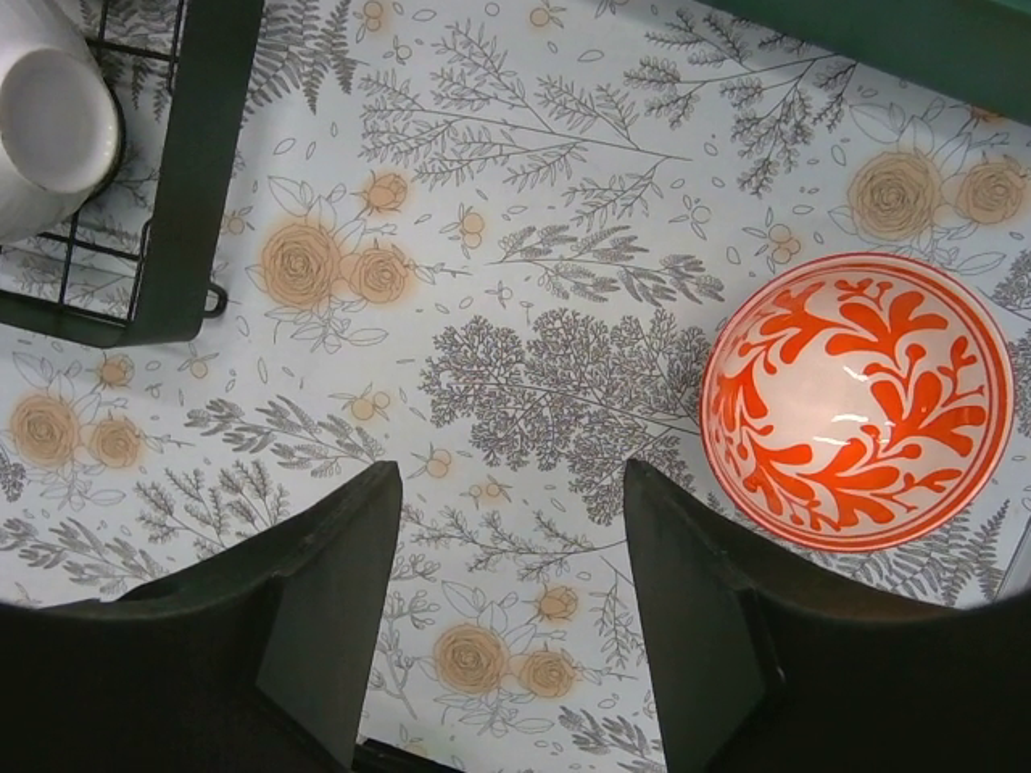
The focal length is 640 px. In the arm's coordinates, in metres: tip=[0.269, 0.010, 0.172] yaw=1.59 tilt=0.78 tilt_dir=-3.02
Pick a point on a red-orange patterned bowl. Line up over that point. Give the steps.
Red-orange patterned bowl: at (857, 390)
Where the gripper would land: (547, 401)
Error right in the image ≈ 0.137 m
Error up in the image ≈ 0.008 m
Image right, in the arm's axes = (cos(yaw), sin(yaw)) = (cos(1.59), sin(1.59)) = (-0.019, 1.000)
Image up, in the arm's axes = (-sin(yaw), cos(yaw)) = (-1.000, -0.019)
Move = error right × image right + error up × image up = 0.137 × (-0.019, 1.000) + 0.008 × (-1.000, -0.019) = (-0.011, 0.137) m
New position = tip + move = (0.269, 0.010) + (-0.011, 0.137) = (0.258, 0.147) m
Length of the move = √((-0.011)² + 0.137²) = 0.137 m
Lined up before the move (within 0.02 m)? 0.137 ≥ 0.02, so no
